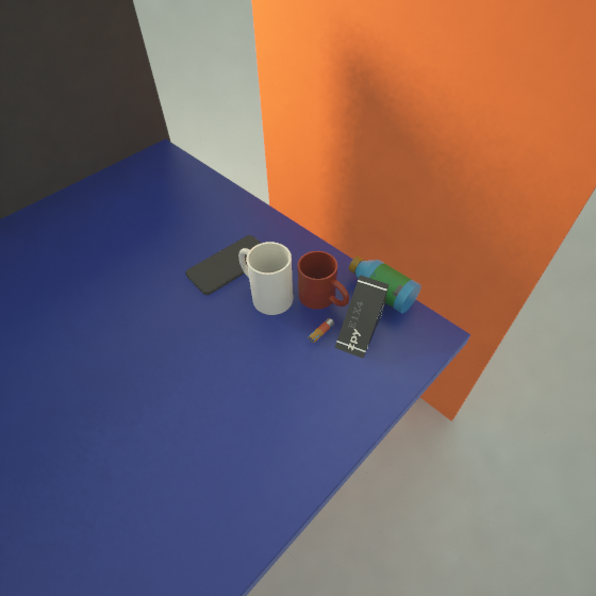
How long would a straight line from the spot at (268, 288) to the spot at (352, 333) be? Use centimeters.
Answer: 15.1 cm
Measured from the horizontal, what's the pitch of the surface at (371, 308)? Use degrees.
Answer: 39 degrees
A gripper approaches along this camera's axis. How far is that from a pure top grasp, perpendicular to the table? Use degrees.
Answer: 39 degrees
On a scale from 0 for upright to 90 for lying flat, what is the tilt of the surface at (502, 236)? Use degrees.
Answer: 0 degrees
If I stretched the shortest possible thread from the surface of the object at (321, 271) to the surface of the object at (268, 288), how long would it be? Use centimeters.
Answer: 1.0 cm
